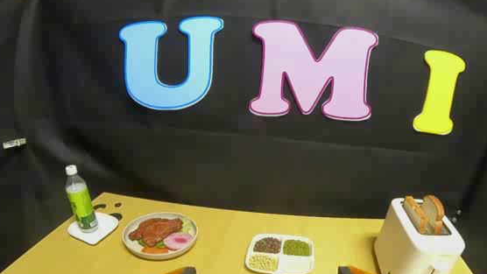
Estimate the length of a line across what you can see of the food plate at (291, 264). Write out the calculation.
Real size ≈ 16.2 cm
Edges: (244, 258), (314, 258)
Apparent size = 314 − 244 = 70 px
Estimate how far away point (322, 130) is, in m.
0.83
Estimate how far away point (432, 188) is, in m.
0.90
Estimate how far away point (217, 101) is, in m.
0.80
